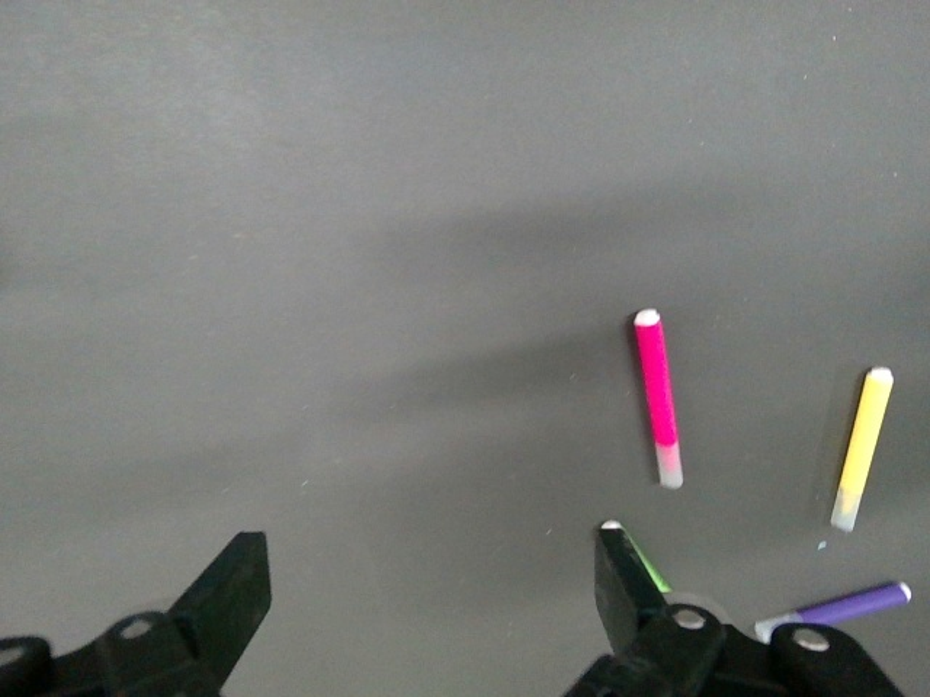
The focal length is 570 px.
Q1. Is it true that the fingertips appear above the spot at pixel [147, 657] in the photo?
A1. Yes.

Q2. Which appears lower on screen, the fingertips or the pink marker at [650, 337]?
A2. The fingertips.

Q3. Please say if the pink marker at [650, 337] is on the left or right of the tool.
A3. Right.

